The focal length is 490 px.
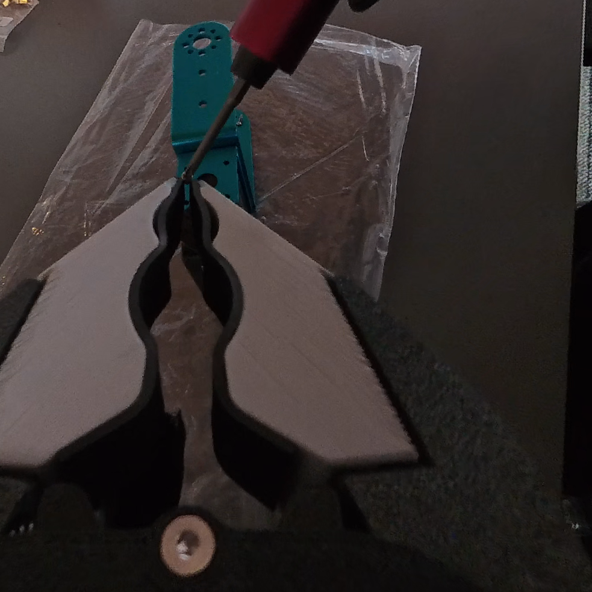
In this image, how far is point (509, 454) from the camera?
0.08 m

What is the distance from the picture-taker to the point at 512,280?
0.668 feet

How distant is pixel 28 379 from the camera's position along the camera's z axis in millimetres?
70

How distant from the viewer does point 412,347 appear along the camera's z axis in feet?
0.29

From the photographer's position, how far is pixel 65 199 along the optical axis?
22.8cm

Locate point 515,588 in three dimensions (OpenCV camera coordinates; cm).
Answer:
(2.2, 3.0, 6.3)

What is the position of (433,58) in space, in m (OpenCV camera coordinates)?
(0.066, -0.122, 0.251)

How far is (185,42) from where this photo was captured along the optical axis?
0.19m

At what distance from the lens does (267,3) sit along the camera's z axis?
0.359ft

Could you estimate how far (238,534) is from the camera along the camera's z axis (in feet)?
0.18

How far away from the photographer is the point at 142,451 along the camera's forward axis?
0.241 feet

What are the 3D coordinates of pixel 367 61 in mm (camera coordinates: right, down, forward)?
(34, -125, 253)
